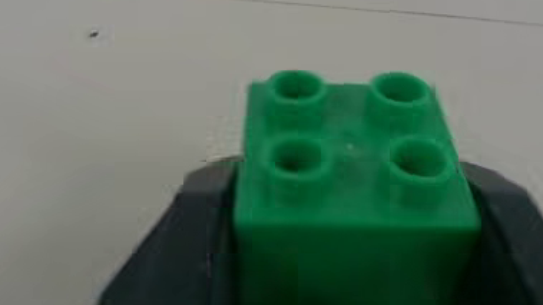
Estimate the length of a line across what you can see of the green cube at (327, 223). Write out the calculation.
Physical size: about 3.1 cm
Opposite edges: (234, 223), (480, 223)
Size in the image = 480 - 234 = 246 px
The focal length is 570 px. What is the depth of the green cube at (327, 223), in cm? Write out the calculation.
Depth = focal length * physical size / size in the image = 570 * 3.1 / 246 = 7.2 cm
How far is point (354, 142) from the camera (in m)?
0.08
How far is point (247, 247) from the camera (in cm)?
7.3
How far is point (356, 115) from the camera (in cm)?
8.8
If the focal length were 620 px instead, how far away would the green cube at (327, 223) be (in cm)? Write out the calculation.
Depth = focal length * physical size / size in the image = 620 * 3.1 / 246 = 7.8 cm
